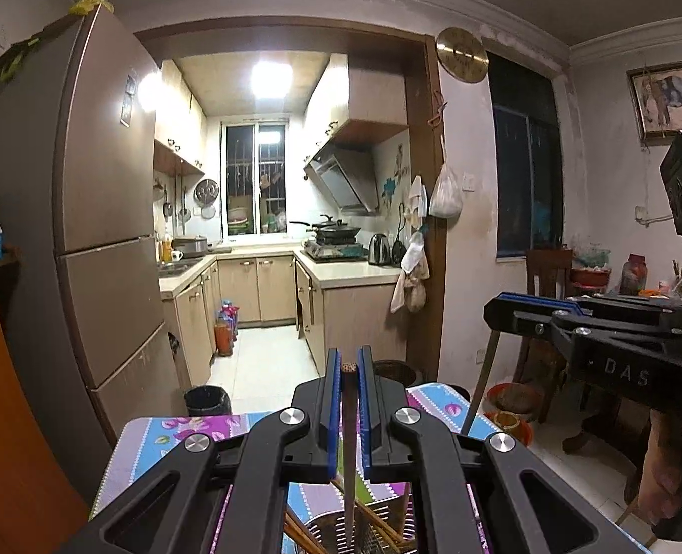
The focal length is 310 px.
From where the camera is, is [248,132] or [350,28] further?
[248,132]

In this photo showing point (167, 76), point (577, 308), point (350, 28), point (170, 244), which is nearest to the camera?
point (577, 308)

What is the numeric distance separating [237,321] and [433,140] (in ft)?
8.30

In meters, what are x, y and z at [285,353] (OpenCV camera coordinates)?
(-0.468, 0.651, 2.537)

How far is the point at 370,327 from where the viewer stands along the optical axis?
1.77m

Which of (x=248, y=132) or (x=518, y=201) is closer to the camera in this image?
(x=518, y=201)

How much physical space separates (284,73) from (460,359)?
249.9 centimetres

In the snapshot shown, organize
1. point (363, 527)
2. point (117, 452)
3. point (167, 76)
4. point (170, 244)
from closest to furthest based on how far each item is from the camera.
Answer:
point (363, 527) < point (117, 452) < point (167, 76) < point (170, 244)

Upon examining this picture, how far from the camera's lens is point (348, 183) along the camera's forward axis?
2.31 meters

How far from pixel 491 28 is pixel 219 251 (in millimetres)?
3061

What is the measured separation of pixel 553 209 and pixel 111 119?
2.50 metres

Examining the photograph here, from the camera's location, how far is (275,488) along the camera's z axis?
0.184ft

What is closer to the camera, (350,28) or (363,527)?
(363,527)

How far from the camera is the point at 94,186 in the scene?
0.60 meters

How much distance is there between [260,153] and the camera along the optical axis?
3.29m

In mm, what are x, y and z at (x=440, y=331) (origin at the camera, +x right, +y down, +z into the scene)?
(523, 289, 1551)

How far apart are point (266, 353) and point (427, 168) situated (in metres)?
1.95

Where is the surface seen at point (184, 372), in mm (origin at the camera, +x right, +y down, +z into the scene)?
(-903, 549, 1555)

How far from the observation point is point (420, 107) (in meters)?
1.43

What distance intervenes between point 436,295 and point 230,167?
109.30 inches

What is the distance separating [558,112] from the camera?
165.9 centimetres

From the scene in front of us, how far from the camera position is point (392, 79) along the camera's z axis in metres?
1.52

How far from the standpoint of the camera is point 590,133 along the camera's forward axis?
1.55m
